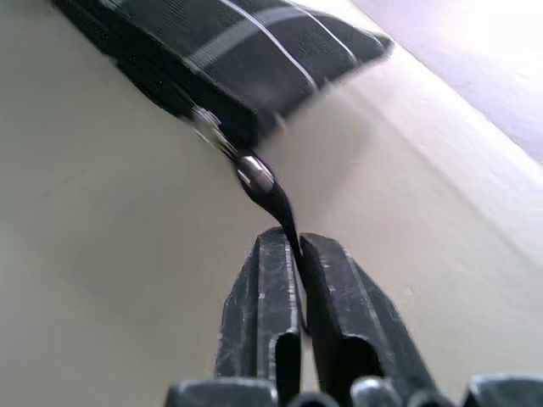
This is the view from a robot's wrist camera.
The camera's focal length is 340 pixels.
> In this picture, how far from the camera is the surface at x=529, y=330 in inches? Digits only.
5.6
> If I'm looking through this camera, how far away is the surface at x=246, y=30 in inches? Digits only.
4.8
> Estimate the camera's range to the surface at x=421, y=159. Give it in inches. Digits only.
6.7
